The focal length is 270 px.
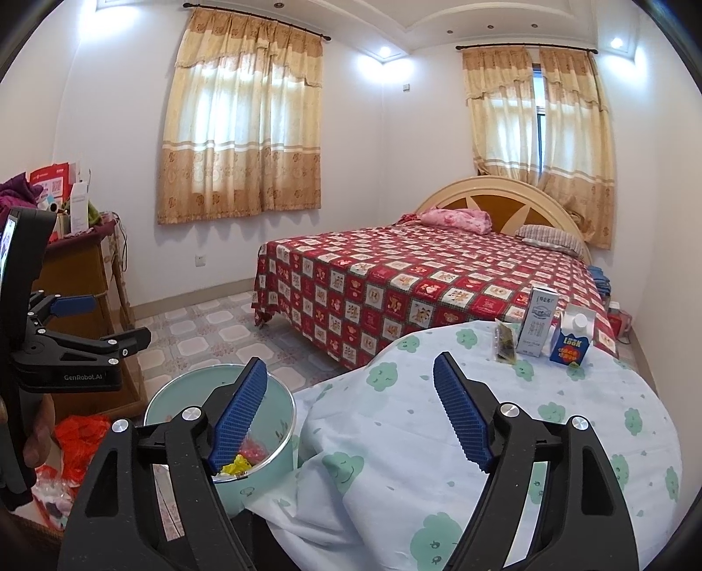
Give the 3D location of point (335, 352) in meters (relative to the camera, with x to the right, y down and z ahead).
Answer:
(-0.054, 0.284, 1.182)

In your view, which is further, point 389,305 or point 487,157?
point 487,157

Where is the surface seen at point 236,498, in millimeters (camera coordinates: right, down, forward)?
(-131, 246, 228)

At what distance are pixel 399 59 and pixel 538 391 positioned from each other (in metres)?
3.74

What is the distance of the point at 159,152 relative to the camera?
1.46 meters

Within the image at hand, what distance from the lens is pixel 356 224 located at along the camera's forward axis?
304.1 cm

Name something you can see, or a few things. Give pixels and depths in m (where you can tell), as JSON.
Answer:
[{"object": "bin", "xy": [272, 453]}, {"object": "flat dark packet", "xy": [504, 341], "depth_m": 0.447}, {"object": "tall blue-white carton", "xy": [537, 321], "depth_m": 0.405}, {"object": "small blue carton", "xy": [570, 341], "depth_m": 0.366}, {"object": "red bag", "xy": [81, 439]}]

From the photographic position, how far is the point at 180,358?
1316 mm

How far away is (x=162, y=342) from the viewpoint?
4.720 feet

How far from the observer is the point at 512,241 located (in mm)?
1897

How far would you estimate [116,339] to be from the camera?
0.13 metres

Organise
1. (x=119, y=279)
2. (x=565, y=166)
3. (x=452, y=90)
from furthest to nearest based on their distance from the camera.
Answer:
1. (x=452, y=90)
2. (x=565, y=166)
3. (x=119, y=279)

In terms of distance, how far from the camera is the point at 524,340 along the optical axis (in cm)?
42.7

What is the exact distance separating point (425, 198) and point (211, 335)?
2491 millimetres

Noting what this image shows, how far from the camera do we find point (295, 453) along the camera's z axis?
29.1 centimetres

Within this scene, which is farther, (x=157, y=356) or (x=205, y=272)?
(x=205, y=272)

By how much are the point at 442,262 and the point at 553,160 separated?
1953mm

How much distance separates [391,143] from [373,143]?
0.785 ft
